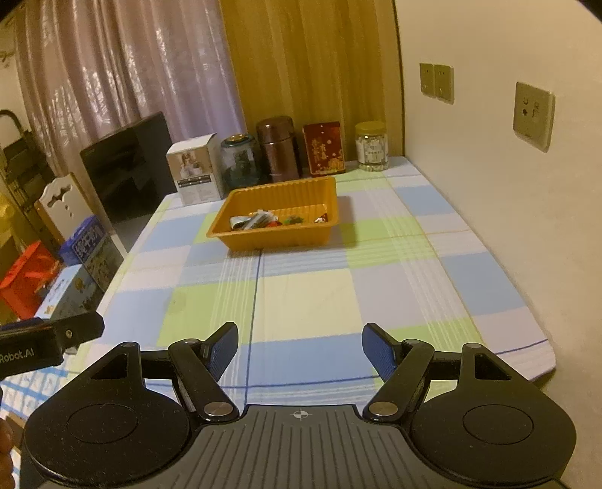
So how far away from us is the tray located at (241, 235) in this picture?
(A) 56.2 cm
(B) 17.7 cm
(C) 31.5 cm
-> (A) 56.2 cm
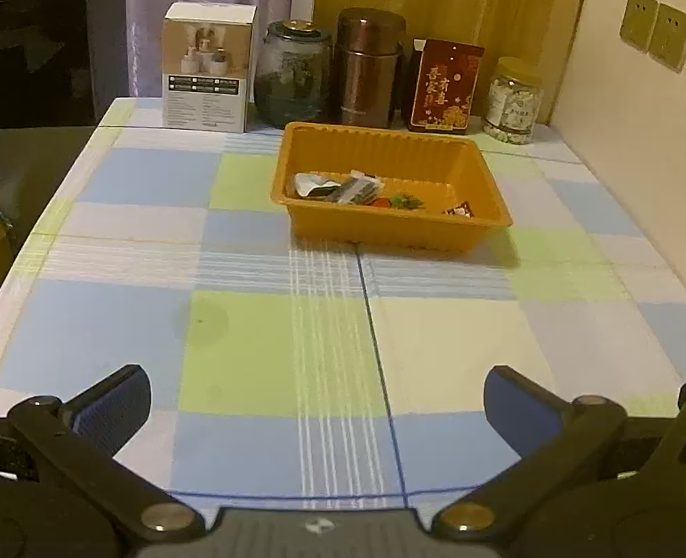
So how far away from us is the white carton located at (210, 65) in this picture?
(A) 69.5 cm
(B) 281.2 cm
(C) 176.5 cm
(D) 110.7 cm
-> (A) 69.5 cm
